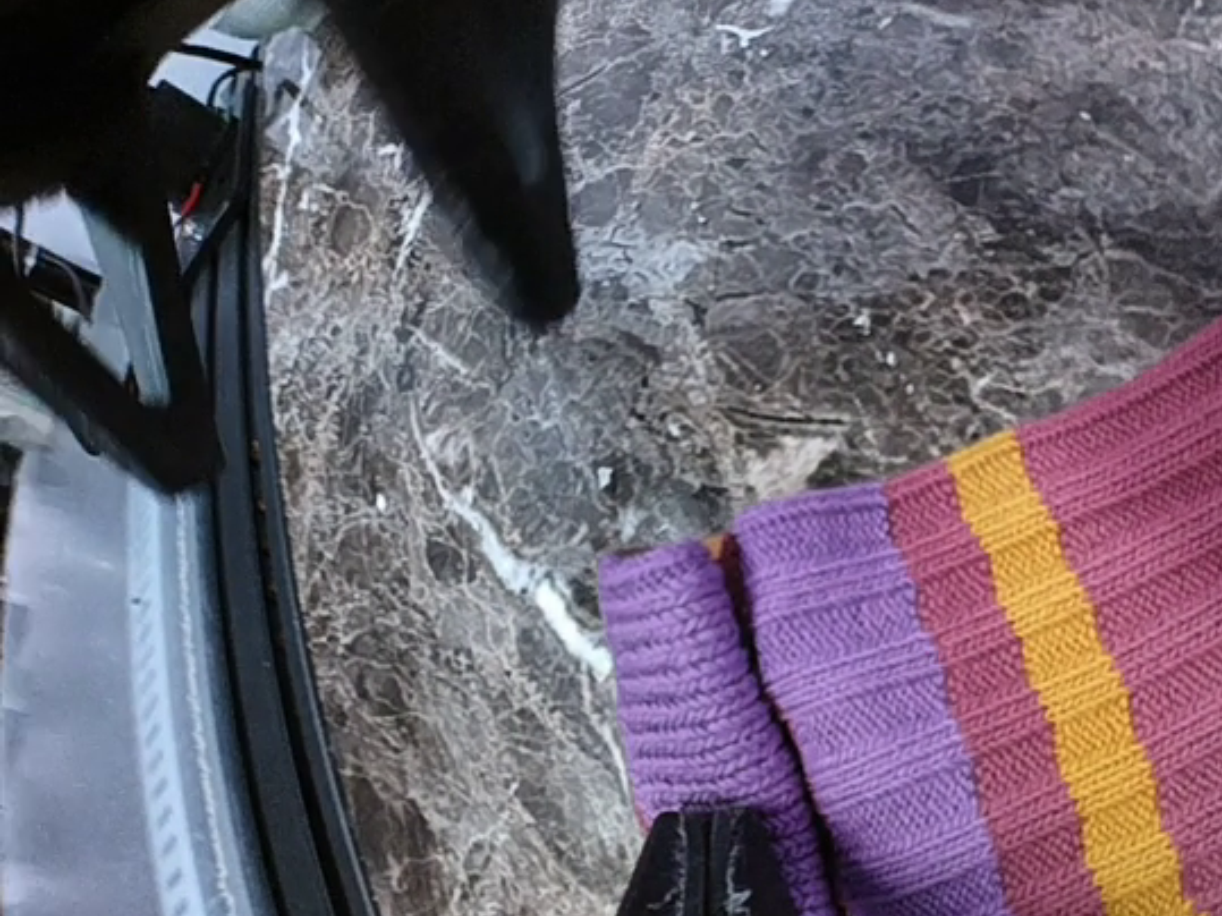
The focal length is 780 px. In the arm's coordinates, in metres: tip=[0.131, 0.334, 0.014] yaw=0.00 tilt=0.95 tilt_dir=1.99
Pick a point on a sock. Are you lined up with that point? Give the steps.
Sock: pixel (1075, 701)
Going straight down, the gripper lands at: (743, 838)
Offset right in the image ≈ 0.048 m
Offset up in the image ≈ 0.016 m
Image right, in the arm's axes = (cos(yaw), sin(yaw)) = (cos(0.00), sin(0.00)) = (1.000, 0.000)
Image up, in the arm's axes = (-sin(yaw), cos(yaw)) = (0.000, 1.000)
Move = offset right · image right + offset up · image up = 0.048 · (1.000, 0.000) + 0.016 · (0.000, 1.000) = (0.048, 0.016) m
Goal = tip + move = (0.131, 0.334) + (0.048, 0.016) = (0.179, 0.350) m
Distance to move = √(0.048² + 0.016²) = 0.051 m
Lined up (within 0.02 m)? 0.051 ≥ 0.02, so no
